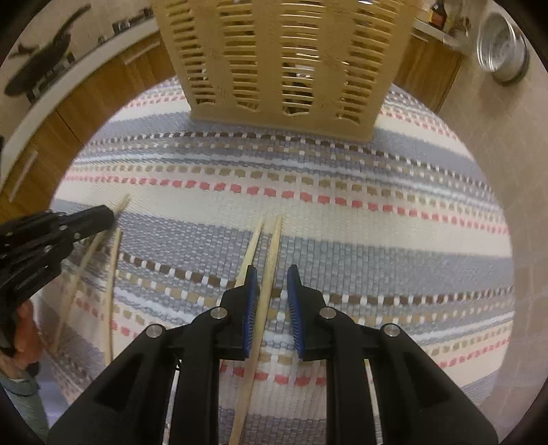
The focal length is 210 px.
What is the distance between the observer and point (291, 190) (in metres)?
0.155

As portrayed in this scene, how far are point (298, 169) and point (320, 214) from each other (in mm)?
42

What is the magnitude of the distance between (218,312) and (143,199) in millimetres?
133

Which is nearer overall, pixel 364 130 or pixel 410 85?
pixel 364 130

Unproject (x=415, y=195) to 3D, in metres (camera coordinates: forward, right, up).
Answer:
(0.151, 0.122, 0.023)

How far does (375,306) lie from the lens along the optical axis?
0.120m

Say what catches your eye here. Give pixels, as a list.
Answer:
- steel bowl [503,51]

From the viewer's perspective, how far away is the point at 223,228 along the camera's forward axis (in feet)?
0.475

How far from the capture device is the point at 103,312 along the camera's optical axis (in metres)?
0.118

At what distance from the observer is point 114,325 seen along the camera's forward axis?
4.54 inches

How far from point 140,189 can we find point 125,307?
4.04 inches

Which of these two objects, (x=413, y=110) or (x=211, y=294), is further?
(x=413, y=110)

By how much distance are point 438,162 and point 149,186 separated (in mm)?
286

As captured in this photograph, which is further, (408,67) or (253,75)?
(408,67)

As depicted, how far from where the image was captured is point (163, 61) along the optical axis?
0.471 meters

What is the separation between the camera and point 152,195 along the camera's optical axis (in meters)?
0.158

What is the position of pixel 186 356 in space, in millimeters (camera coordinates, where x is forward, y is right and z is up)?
(53, -28, -42)

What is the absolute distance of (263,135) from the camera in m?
0.178
